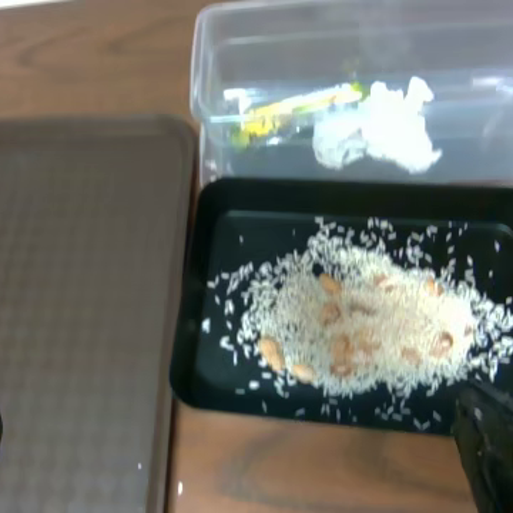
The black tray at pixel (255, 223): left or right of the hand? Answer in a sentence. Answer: To grasp the black tray at pixel (255, 223), the jaws have to slide right.
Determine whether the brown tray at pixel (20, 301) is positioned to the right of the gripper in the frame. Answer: No.
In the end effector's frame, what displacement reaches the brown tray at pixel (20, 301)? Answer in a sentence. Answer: Shift 169 mm to the left, 128 mm down and 266 mm forward.
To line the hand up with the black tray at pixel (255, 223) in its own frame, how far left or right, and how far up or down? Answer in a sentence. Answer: Move the gripper 31 mm to the right and 71 mm down.
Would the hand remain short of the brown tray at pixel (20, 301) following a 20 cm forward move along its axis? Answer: Yes.
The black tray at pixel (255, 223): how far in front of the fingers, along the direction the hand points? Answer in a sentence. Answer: The along-axis distance from the fingertips to the black tray at pixel (255, 223) works out to 306 mm.
